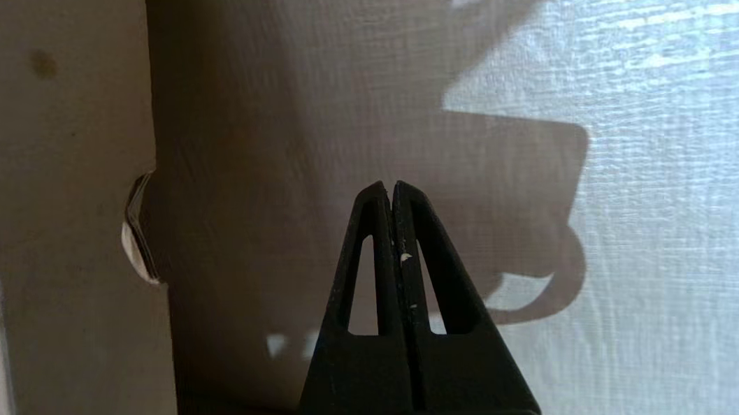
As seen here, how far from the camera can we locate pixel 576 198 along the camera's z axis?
17.4 centimetres

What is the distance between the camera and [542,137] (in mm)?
169

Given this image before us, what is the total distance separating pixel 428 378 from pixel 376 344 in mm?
12

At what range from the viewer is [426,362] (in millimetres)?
81

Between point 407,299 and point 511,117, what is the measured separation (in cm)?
10.3

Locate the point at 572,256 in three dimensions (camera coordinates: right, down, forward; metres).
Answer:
(0.079, 0.019, 0.179)

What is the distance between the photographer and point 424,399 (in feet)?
0.244

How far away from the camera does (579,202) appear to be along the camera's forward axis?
17.3 cm

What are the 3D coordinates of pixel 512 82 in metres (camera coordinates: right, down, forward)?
(0.051, -0.045, 0.164)

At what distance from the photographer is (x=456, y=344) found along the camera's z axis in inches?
3.32

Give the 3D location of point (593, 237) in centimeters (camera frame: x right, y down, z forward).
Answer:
(8.6, 1.2, 17.6)

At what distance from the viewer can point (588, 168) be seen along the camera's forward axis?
0.168 metres

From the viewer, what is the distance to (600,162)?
0.545ft

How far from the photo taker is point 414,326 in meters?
0.089

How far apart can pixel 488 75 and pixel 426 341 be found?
0.371ft

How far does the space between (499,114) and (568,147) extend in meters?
0.028
